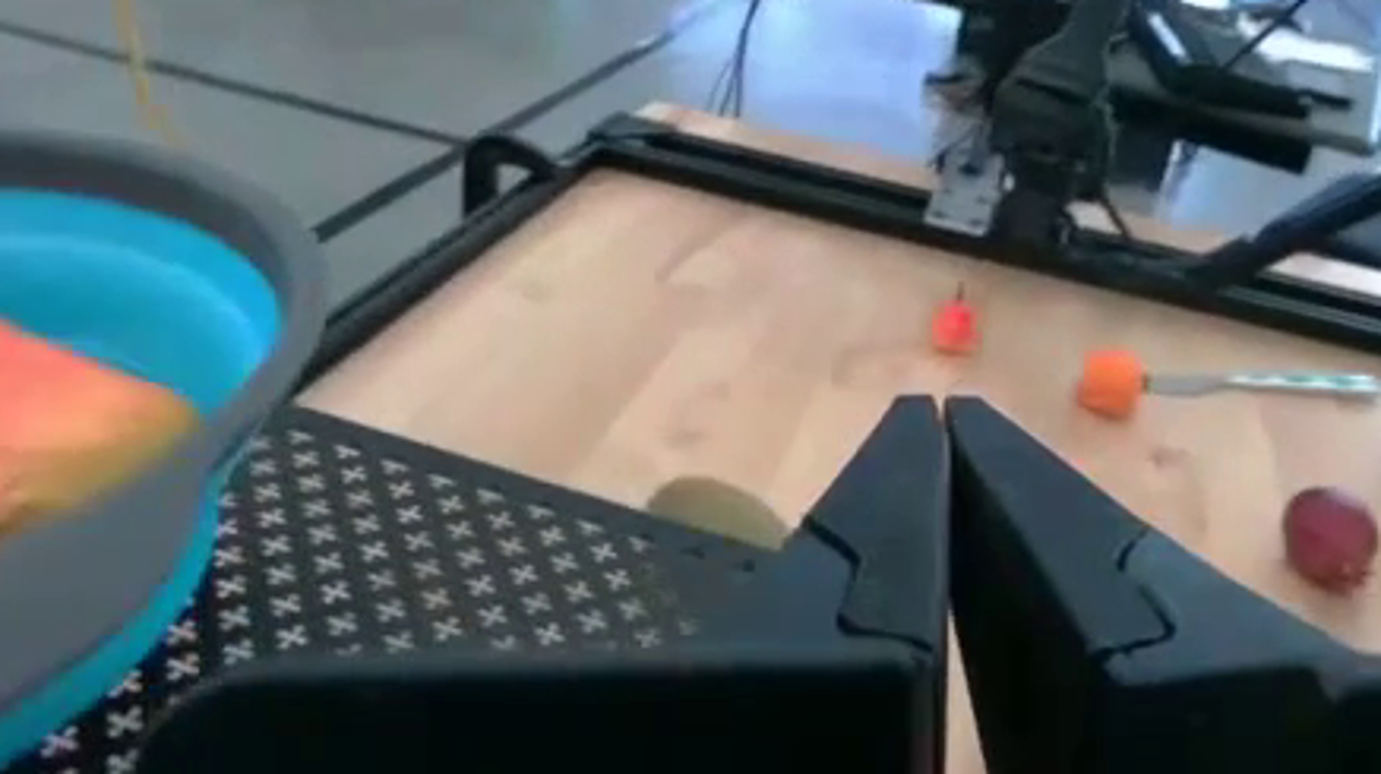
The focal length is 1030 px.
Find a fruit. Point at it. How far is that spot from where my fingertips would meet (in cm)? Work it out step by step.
Where the fingertips would meet: at (934, 432), depth ≈ 11.0 cm
Fruit: at (1325, 522), depth ≈ 52.7 cm
Ahead = object depth - fingertip depth = 52.7 - 11.0 = 41.7 cm
Right of the fingertips ≈ 24.2 cm
Down from the fingertips ≈ 12.0 cm
Total distance = √(ahead² + right² + down²) = √(41.7² + 24.2² + 12.0²) = 49.7 cm
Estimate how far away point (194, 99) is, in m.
2.968
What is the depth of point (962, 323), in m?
0.691
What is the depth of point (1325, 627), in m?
0.507
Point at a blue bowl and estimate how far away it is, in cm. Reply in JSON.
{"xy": [90, 238], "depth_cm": 28.0}
